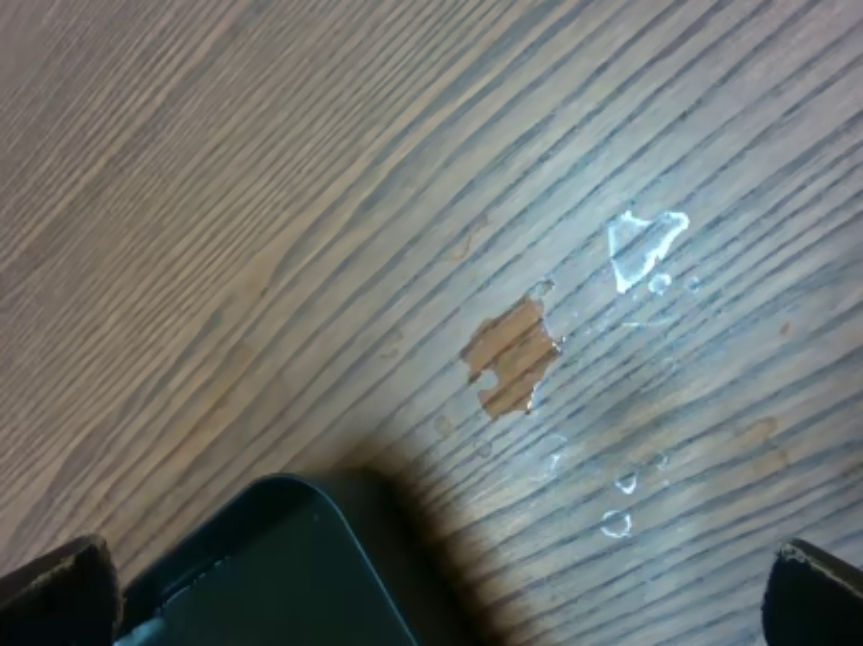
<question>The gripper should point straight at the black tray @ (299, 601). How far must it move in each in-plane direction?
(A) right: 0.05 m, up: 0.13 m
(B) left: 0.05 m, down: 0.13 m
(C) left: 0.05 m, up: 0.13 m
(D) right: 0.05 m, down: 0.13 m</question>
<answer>B</answer>
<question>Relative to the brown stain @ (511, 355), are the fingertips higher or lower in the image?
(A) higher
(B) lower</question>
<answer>B</answer>
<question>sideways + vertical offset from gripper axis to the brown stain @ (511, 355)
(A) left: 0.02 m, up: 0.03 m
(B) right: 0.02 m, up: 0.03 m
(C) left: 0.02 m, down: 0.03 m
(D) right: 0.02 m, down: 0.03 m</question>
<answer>D</answer>
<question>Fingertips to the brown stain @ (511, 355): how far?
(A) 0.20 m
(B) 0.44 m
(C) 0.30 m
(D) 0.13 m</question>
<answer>D</answer>
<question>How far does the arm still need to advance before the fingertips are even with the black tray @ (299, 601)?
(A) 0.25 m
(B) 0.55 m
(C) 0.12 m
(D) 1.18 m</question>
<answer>C</answer>
